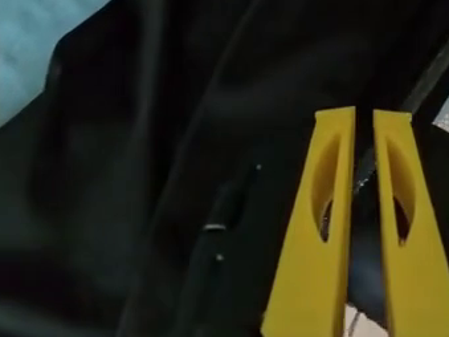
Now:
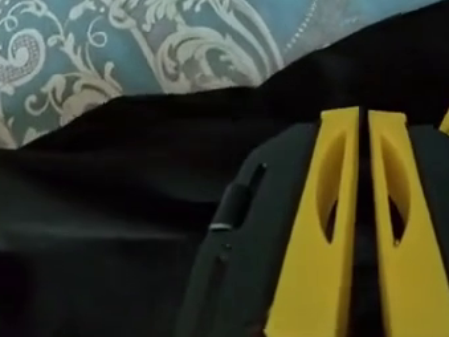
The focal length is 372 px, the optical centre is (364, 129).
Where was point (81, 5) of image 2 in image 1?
out of view
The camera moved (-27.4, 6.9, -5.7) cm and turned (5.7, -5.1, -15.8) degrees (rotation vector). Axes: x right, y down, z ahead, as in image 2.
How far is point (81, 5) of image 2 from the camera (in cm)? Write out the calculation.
In image 1: out of view, so can't triangulate
Depth by eye ≈ 20.7 cm
